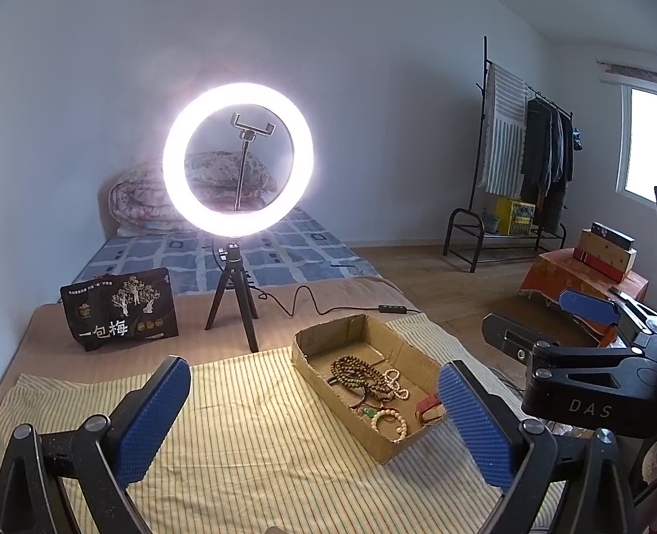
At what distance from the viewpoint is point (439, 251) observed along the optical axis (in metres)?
2.230

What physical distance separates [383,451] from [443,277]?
63.40 inches

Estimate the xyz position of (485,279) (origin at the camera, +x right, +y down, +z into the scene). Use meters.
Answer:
(1.048, 0.076, 1.822)

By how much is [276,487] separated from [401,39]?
2.331 metres

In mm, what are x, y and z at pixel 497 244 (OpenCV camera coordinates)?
(1531, -209, 2432)

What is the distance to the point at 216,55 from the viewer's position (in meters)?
1.287

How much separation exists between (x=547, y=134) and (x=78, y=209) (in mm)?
2815

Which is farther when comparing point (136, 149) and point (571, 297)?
point (136, 149)

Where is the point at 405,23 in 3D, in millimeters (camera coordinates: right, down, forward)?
(569, -1711, 1562)

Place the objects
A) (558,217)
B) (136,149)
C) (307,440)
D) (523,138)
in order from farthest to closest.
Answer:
(558,217)
(523,138)
(136,149)
(307,440)

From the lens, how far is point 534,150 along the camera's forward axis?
180.1 cm

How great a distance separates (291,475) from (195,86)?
1.732m

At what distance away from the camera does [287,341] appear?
58.8 centimetres

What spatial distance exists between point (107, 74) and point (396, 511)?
1604 millimetres

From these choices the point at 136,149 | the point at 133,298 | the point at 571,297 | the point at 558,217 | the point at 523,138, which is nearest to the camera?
the point at 571,297

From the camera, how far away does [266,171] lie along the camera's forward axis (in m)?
1.278

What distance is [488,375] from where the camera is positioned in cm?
52.3

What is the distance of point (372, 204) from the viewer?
204.8 cm

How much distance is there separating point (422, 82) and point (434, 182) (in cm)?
77.5

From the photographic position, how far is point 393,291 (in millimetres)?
840

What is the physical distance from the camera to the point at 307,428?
1.276ft

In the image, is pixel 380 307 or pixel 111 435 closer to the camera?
pixel 111 435

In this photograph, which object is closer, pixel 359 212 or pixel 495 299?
pixel 495 299
